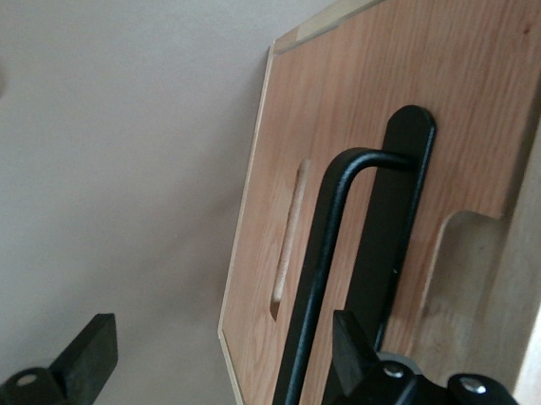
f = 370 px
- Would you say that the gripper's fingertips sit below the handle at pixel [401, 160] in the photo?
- Yes
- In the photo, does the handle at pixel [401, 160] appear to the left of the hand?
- No
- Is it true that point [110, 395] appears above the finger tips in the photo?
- No
